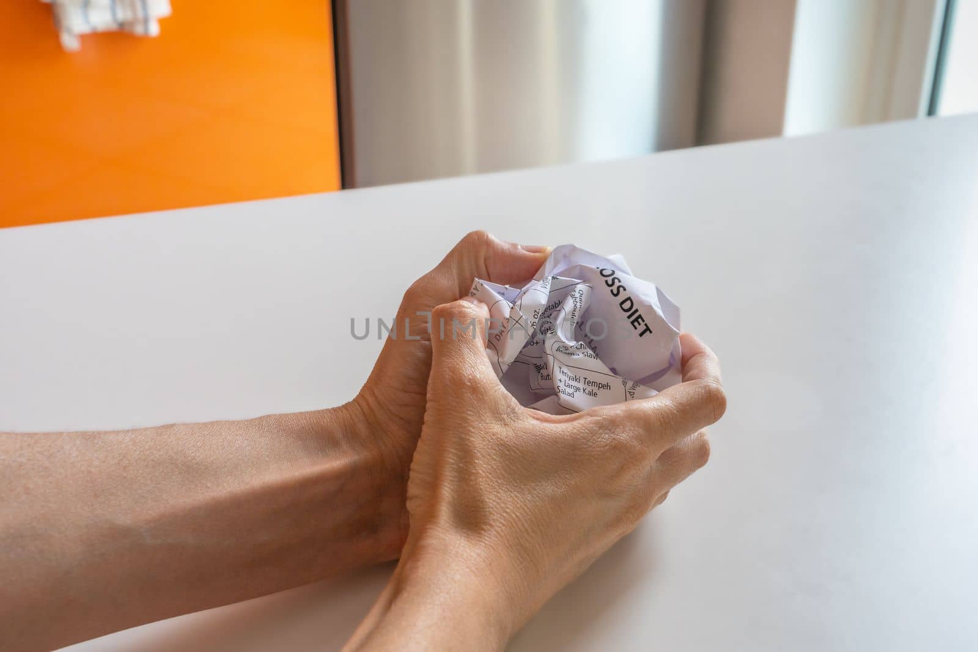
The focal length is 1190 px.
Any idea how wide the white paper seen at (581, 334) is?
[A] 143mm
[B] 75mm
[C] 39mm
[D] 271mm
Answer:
[B] 75mm
